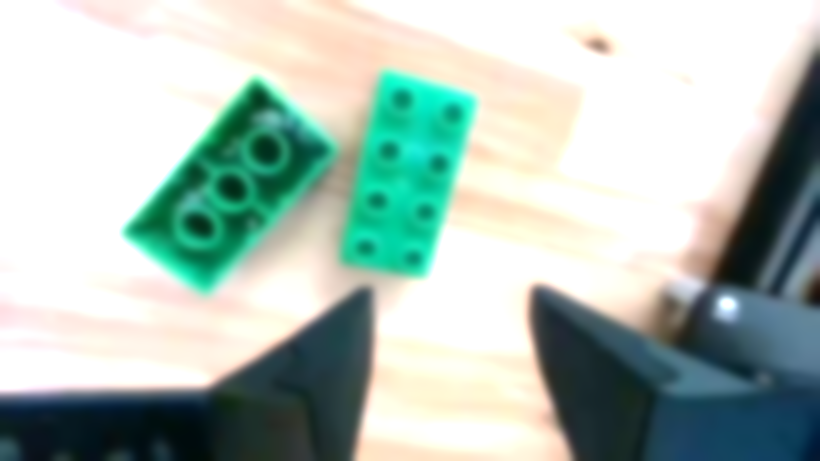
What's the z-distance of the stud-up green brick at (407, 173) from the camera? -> Approximately 134 millimetres
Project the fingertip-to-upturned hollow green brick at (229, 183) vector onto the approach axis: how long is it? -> Approximately 32 millimetres
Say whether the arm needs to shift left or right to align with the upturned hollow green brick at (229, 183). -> Left
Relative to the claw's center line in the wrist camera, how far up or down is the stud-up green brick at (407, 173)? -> Up 26 millimetres
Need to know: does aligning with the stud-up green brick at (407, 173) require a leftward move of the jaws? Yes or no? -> Yes
